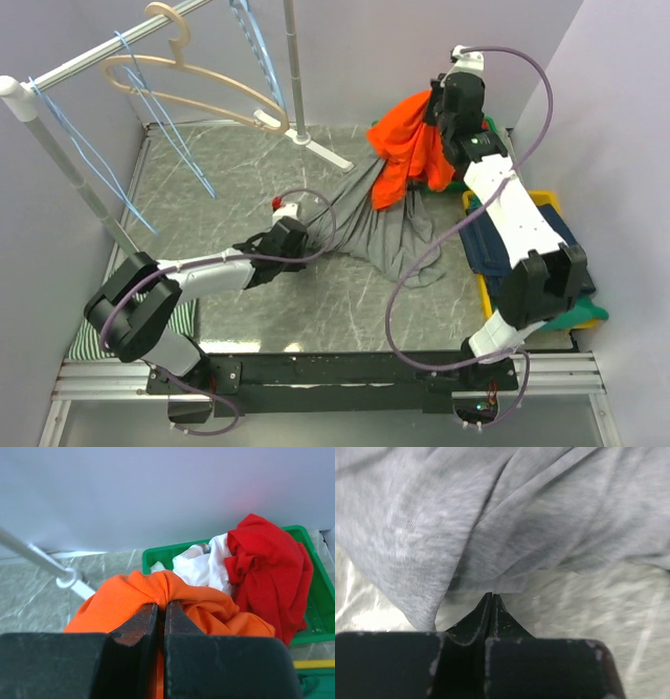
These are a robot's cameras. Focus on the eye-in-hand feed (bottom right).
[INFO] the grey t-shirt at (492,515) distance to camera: 15.2 cm
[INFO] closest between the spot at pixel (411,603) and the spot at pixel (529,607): the spot at pixel (411,603)
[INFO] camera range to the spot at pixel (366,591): 15.4 cm
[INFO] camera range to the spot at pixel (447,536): 14.1 cm
